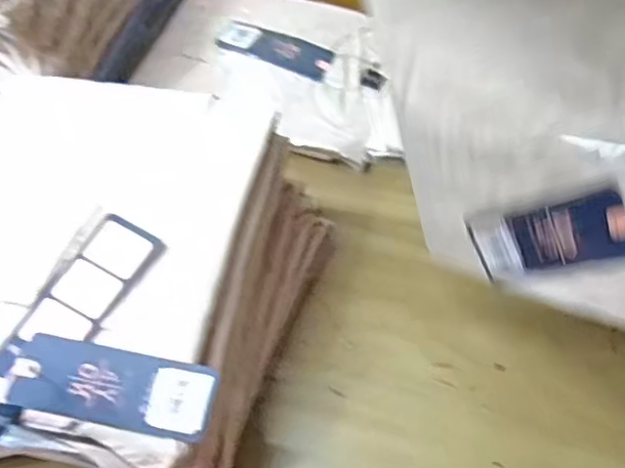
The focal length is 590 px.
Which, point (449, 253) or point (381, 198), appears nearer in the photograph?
point (449, 253)

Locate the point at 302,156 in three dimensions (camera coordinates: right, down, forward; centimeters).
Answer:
(-0.4, -7.3, 61.3)

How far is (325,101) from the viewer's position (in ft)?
2.109

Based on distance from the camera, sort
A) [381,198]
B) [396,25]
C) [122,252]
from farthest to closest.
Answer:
[381,198]
[122,252]
[396,25]

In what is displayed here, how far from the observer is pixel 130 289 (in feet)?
1.341

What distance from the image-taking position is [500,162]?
347 mm

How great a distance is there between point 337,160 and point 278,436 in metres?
0.283

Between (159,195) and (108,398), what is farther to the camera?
(159,195)

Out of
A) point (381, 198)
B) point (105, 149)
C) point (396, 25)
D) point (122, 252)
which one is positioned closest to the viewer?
point (396, 25)

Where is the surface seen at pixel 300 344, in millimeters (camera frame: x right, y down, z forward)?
(-7, 97, 516)

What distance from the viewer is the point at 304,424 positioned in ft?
1.584

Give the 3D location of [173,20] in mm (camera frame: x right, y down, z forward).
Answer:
(-141, -227, 726)

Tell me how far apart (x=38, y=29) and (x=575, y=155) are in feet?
1.489

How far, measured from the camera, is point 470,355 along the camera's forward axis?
19.29 inches

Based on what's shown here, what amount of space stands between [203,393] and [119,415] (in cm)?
4.9

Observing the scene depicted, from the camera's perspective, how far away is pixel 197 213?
43.1 cm

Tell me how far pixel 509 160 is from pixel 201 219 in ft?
0.689

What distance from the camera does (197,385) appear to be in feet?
1.229

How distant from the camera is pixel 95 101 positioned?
49.2cm

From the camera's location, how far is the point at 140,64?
2.323 ft

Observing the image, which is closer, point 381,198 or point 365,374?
point 365,374

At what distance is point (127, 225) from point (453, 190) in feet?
0.712

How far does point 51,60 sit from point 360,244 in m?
0.307
